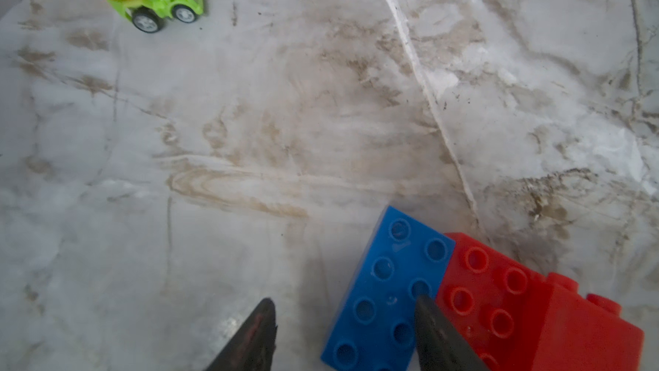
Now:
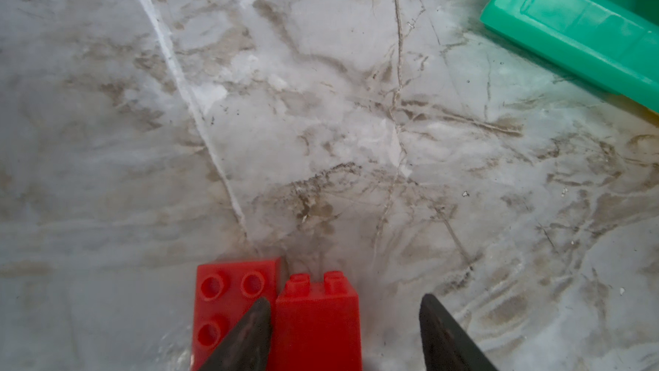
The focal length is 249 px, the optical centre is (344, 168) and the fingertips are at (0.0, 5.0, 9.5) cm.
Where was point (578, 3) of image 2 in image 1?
out of view
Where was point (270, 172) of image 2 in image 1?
[501, 164]
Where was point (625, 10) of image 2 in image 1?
out of view
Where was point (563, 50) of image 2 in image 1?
out of view
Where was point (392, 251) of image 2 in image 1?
[635, 272]
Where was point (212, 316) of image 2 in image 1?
[472, 288]
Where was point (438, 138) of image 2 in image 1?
out of view
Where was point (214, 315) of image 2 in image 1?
[474, 288]
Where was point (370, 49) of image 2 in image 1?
[605, 53]
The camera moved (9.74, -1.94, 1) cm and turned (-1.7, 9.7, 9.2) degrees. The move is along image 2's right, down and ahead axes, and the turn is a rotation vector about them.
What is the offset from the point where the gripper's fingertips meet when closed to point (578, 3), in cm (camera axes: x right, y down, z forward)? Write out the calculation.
Match in image 1: out of view, so can't triangulate
Depth ≈ 12.6 cm
Right of the camera ≈ 11.9 cm
Down from the camera ≈ -7.9 cm
From the fingertips = (right, down, depth) - fingertips = (11.9, -7.9, 12.6) - (0.0, 5.0, 9.5) = (11.9, -12.9, 3.1) cm
If I closed now, would that point be between the fingertips? no
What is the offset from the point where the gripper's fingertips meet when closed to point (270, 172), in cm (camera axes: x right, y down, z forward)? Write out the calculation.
Match in image 1: (501, 164)
Lens distortion: small
With the camera's turn undone = (501, 164) rotated by (1.7, -9.7, -9.2) degrees = (445, 137)
Disparity in x = 445 - 270 = 175 px
Pixels from centre = 445 - 344 = 101 px
Depth = (focal length × move right - pixels from centre × move ahead) / disparity = (249 × 9.74 - 101 × 1) / 175 = (2425.26 - 101) / 175 = 2324.26 / 175 = 13.3 cm
Right of the camera = (x - centre x) × depth / focal length = (270 - 344) × 13.3 / 249 = -4.0 cm
Down from the camera = (y - centre y) × depth / focal length = (172 - 168) × 13.3 / 249 = 0.2 cm
From the fingertips = (right, down, depth) - fingertips = (-4.0, 0.2, 13.3) - (0.0, 5.0, 9.5) = (-4.0, -4.8, 3.8) cm
If I closed now, would that point be between the fingertips? no
